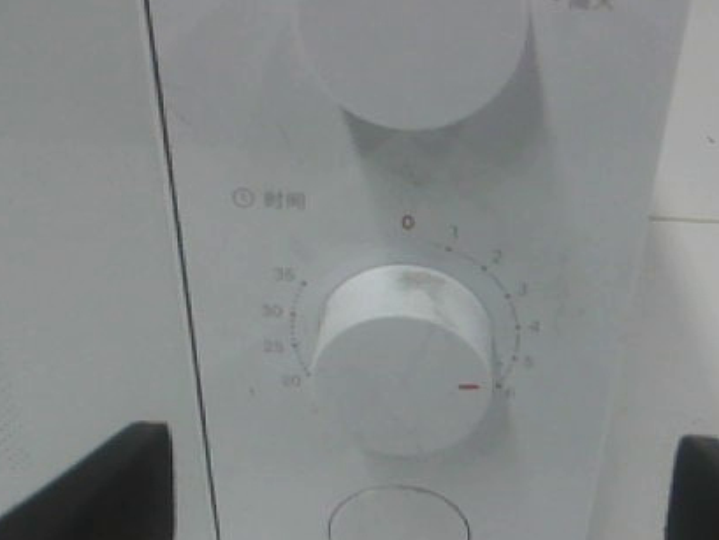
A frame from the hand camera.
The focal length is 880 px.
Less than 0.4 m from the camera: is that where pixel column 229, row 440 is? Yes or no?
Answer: yes
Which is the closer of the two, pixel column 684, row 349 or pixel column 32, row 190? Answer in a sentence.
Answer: In the depth comparison of pixel column 684, row 349 and pixel column 32, row 190, the closer one is pixel column 32, row 190.
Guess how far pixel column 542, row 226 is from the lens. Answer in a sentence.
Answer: By my estimate, pixel column 542, row 226 is 0.170 m from the camera.
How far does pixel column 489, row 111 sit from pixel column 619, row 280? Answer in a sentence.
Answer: The straight-line distance between pixel column 619, row 280 and pixel column 489, row 111 is 0.046 m.
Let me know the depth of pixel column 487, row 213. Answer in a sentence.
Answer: The depth of pixel column 487, row 213 is 0.170 m.
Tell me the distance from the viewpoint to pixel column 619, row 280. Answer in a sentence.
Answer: The distance between the lens and pixel column 619, row 280 is 0.176 m.
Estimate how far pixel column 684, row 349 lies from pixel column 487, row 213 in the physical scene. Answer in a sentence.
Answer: Pixel column 684, row 349 lies at a distance from pixel column 487, row 213 of about 0.209 m.
